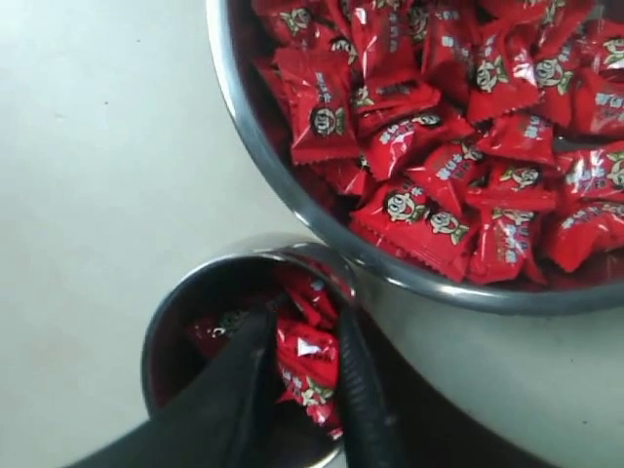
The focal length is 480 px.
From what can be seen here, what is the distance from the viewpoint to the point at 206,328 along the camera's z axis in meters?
0.16

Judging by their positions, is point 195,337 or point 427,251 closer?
point 195,337

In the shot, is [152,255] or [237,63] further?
[152,255]

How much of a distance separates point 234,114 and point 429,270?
3.64 inches

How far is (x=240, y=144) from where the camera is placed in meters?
0.22

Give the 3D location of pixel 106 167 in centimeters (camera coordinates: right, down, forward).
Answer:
(-9.4, -2.2, 22.4)

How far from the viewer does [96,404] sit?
224 millimetres

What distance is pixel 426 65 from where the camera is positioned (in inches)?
7.15

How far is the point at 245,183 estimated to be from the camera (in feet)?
0.71

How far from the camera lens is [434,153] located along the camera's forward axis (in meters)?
0.19

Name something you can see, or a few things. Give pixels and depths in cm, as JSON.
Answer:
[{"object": "bowl", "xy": [458, 290], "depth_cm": 17.1}, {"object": "cup", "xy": [156, 332], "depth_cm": 14.0}]

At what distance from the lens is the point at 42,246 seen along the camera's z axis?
227mm

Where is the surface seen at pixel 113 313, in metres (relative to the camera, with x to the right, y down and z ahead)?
(-0.091, 0.046, 0.224)

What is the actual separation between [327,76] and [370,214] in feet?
0.18

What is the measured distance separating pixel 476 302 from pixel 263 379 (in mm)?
103

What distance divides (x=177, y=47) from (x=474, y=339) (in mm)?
185

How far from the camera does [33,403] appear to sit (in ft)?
0.74

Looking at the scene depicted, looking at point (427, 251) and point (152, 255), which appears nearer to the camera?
point (427, 251)
